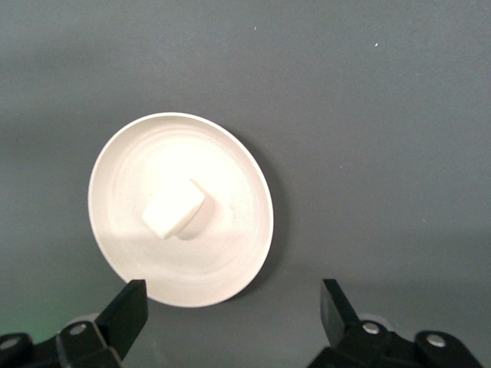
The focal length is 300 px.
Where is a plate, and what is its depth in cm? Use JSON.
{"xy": [131, 172], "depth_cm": 31.1}
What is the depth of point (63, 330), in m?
0.106
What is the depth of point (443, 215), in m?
0.266
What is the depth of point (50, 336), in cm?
38.7
